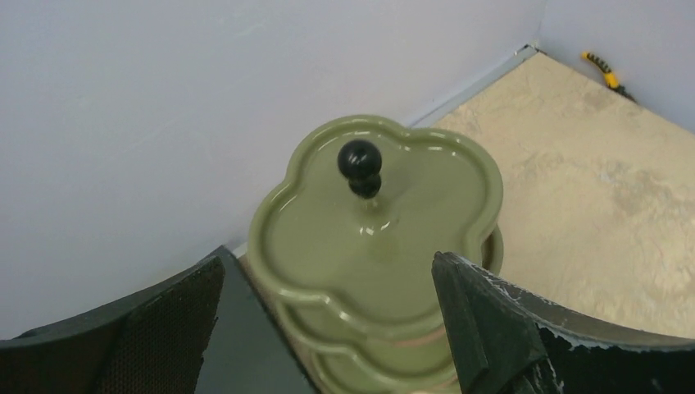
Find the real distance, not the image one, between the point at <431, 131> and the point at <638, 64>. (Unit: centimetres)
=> 52.0 cm
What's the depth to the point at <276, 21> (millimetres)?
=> 395 mm
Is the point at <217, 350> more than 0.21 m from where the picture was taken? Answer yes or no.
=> Yes
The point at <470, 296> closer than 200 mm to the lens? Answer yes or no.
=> Yes
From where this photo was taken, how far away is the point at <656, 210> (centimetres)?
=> 48.5 cm
